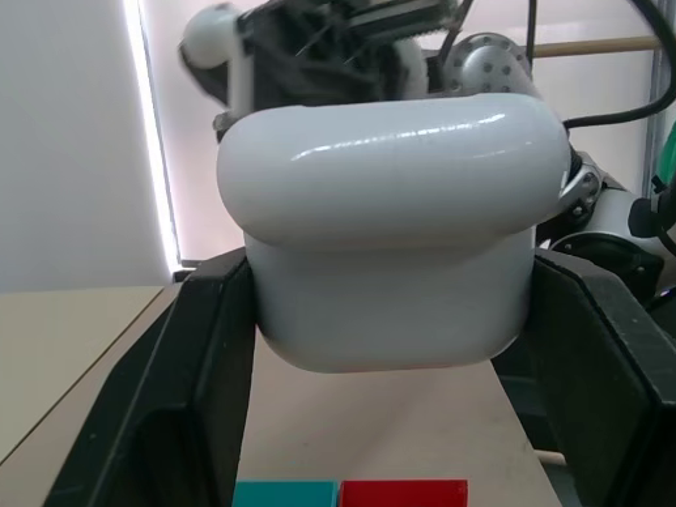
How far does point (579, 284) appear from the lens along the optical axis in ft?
0.263

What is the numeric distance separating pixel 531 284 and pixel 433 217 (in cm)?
3.1

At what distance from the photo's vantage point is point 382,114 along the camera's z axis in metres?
0.077

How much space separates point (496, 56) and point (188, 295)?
0.878ft

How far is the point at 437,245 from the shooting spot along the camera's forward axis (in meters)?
0.080

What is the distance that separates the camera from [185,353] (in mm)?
66

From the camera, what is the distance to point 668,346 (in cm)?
6.5

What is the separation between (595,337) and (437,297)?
0.084ft

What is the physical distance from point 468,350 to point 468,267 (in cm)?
1.6

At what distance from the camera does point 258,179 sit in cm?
7.5

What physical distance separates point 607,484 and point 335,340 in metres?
0.046

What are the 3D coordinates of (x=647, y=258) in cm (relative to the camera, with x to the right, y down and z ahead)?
(21.0, 0.3, 34.6)

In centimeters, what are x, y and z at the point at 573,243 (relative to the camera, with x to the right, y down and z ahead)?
(17.0, -0.7, 37.2)

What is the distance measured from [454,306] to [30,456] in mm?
439

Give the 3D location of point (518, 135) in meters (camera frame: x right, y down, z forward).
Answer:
(0.026, -0.017, 0.072)

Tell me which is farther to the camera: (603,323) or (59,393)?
(59,393)

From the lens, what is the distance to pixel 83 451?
5.9 cm

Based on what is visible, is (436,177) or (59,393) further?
(59,393)

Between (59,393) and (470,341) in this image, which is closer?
(470,341)

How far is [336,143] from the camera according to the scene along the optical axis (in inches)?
2.93

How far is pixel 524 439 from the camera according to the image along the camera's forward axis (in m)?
0.362
